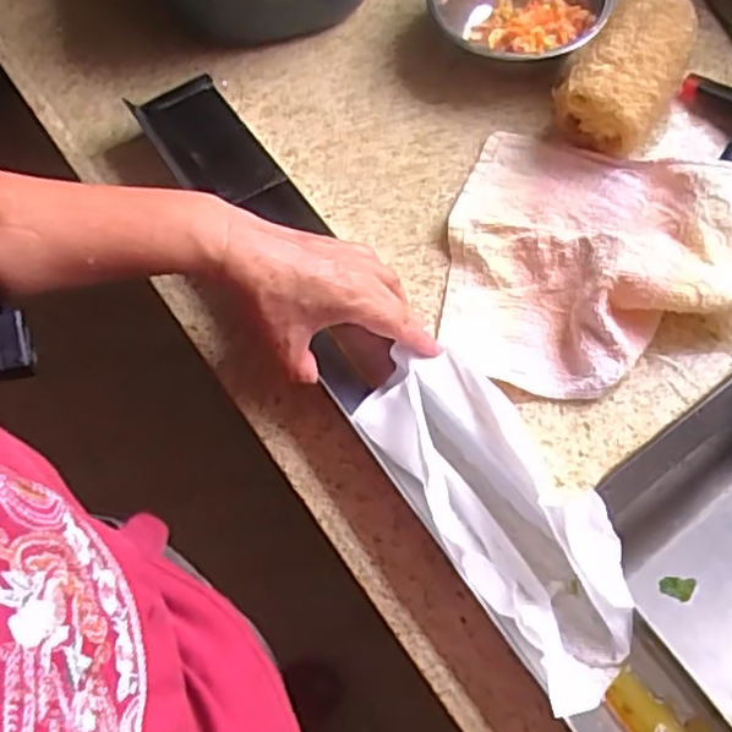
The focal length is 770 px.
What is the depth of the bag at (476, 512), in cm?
45.6
